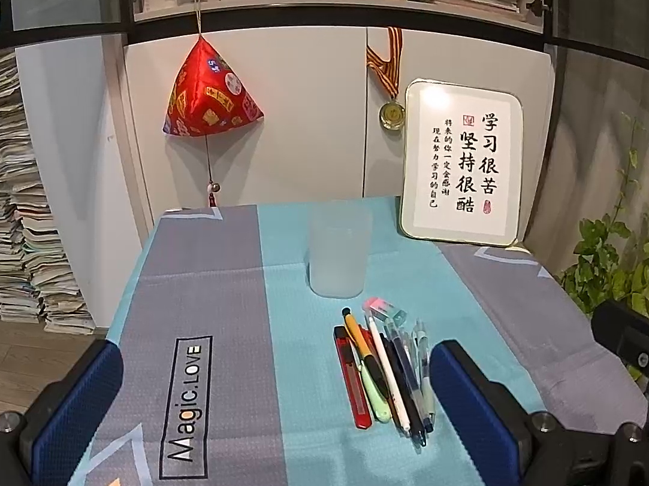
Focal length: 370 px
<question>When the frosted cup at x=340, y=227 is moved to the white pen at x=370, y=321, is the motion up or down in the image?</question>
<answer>down</answer>
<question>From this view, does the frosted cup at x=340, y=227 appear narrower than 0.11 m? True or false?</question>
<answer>true</answer>
